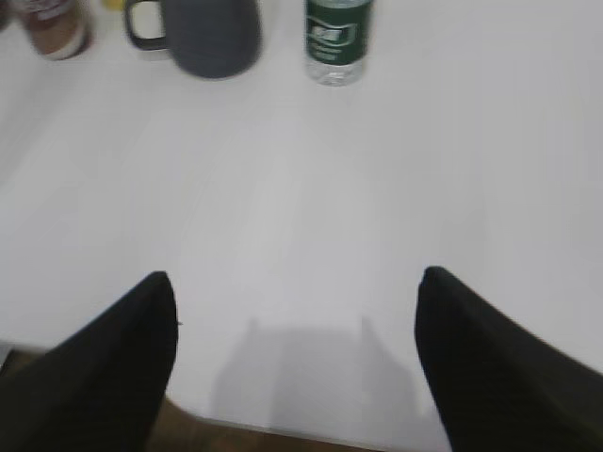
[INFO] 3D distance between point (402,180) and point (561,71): 19.2 cm
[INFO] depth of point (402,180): 34.4 cm
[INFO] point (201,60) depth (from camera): 39.2 cm
